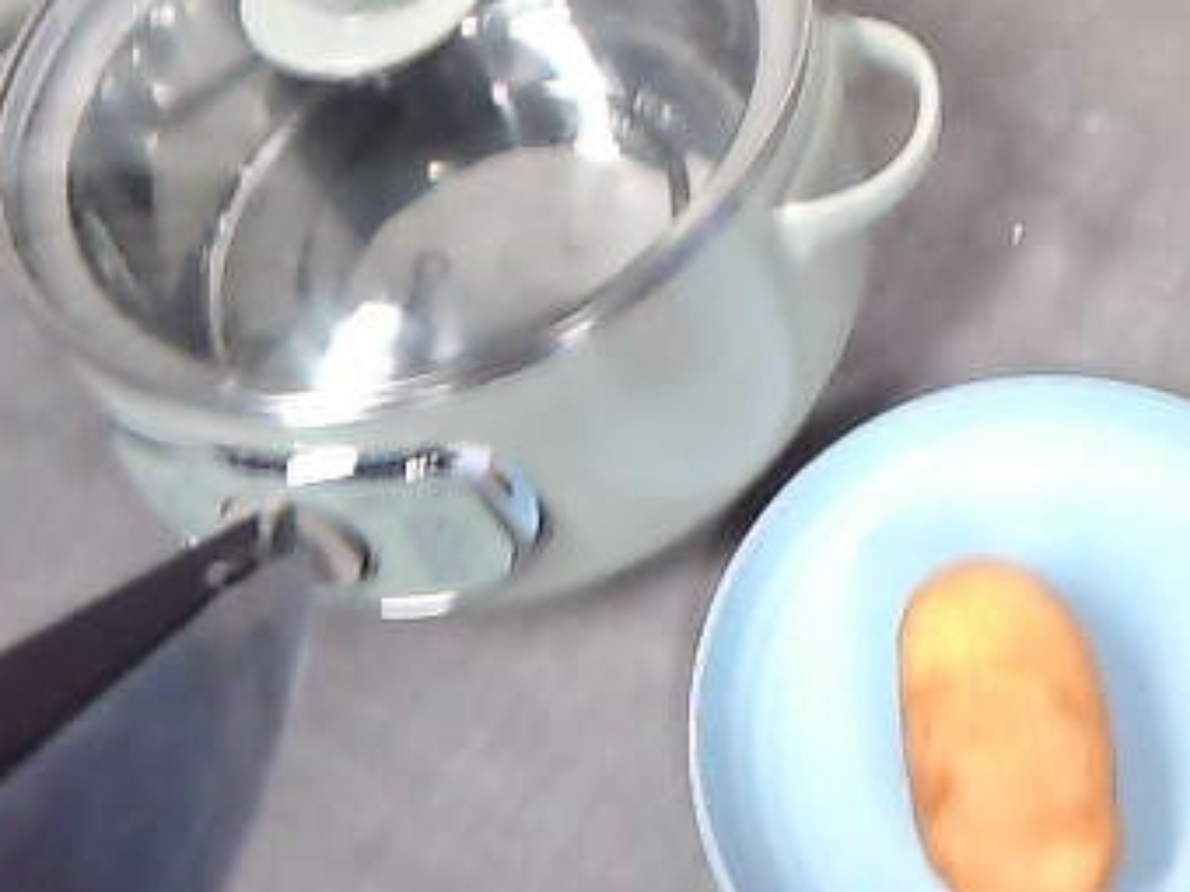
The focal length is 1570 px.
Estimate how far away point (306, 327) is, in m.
0.514
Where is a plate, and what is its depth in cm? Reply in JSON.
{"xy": [1090, 480], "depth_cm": 47.7}
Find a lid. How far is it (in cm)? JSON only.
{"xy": [400, 26], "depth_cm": 40.9}
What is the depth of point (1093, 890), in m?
0.379
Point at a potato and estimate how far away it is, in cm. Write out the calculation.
Location: (1006, 732)
Endpoints: (906, 760), (1107, 731)
Size in the image = √((1107 − 906)² + (760 − 731)²) = 203 px
Physical size ≈ 5.0 cm
Distance = focal length × physical size / size in the image = 1570 × 5.0 / 203 = 38.7 cm
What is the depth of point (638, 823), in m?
0.447
